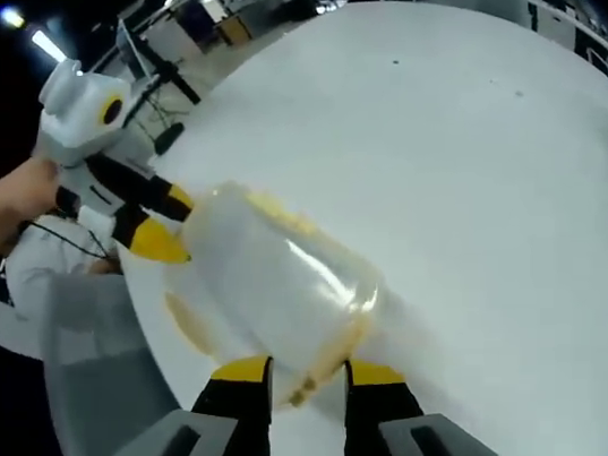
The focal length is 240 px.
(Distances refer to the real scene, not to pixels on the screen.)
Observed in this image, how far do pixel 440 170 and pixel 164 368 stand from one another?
0.404 m

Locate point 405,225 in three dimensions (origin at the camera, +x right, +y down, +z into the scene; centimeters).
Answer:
(9.1, -0.3, 20.1)

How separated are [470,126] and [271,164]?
0.849ft

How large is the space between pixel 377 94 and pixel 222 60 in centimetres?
446.9

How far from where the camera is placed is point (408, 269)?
184mm

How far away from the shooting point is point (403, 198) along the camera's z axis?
0.698ft

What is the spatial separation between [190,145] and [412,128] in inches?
16.75

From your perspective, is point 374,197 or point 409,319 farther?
point 374,197

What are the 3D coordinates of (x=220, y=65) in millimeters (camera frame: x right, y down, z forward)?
(-1424, -2834, 3243)

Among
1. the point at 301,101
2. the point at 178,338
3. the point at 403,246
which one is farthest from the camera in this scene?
the point at 301,101

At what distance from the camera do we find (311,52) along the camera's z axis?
45.3 cm

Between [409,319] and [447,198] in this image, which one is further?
[447,198]

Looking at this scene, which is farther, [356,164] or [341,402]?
[356,164]

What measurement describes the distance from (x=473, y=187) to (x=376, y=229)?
10.9 cm

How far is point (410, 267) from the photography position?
184mm

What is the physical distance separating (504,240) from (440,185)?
0.082m

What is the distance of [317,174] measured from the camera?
0.874ft

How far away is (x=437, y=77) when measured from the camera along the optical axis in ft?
0.886

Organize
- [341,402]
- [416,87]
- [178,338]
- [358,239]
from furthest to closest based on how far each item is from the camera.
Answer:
[416,87]
[178,338]
[358,239]
[341,402]

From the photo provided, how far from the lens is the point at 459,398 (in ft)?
0.391

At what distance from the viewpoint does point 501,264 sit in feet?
0.492

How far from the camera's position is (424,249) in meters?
0.185

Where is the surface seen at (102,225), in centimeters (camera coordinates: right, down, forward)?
(-14.7, -0.5, 12.9)
